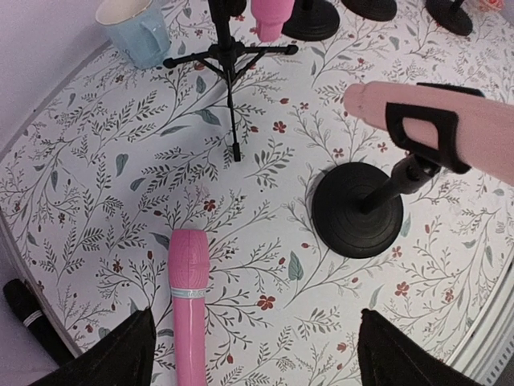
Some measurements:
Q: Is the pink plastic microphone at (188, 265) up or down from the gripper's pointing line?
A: down
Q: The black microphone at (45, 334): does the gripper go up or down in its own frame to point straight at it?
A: down
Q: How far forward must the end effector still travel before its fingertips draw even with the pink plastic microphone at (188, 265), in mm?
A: 136 millimeters
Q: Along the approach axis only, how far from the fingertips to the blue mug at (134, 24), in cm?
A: 25.8 centimeters
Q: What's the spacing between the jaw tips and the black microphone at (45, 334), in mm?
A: 389 millimeters
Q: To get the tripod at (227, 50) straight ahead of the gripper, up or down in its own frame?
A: up
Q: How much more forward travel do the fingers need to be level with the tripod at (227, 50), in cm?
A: 24.9 centimeters
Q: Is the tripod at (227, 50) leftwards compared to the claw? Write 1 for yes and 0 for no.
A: 1
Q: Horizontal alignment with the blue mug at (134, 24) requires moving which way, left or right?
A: left
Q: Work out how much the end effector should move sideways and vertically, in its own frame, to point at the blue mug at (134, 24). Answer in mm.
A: left by 143 millimeters, up by 150 millimeters
